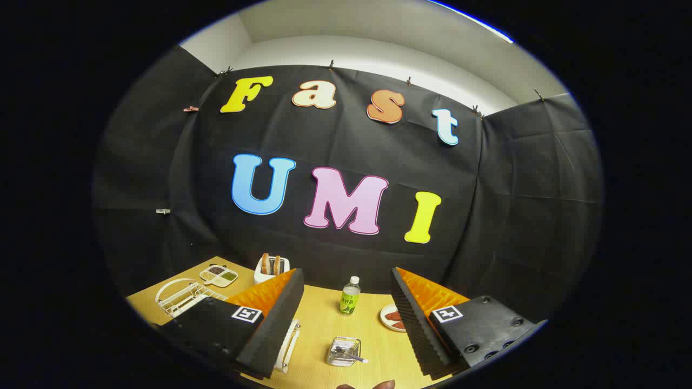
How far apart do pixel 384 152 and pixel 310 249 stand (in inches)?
25.19

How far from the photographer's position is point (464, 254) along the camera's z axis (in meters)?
0.868

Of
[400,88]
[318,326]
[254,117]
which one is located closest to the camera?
[318,326]

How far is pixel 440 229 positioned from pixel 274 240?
2.859 feet

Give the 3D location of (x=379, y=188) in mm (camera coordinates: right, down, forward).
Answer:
(135, -71, 822)

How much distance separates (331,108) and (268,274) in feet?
2.909

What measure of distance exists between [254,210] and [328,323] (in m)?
0.646

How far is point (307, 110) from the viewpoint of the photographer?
0.764 m

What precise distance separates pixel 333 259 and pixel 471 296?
0.953m

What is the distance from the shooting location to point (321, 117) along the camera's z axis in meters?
0.775

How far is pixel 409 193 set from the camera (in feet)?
2.770

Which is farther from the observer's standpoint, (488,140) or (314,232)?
(488,140)

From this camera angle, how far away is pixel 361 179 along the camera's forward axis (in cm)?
81.1

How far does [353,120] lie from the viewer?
0.792m

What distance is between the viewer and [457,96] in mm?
892

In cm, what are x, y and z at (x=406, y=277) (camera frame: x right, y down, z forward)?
(4.3, 6.7, 11.9)

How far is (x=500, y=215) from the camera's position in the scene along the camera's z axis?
78.6 cm

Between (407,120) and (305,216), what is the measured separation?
77.9cm

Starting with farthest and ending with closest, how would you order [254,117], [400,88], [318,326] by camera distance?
[400,88], [254,117], [318,326]

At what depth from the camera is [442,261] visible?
89.7cm

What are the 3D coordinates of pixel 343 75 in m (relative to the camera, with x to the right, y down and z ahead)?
(-0.043, -0.831, 0.771)
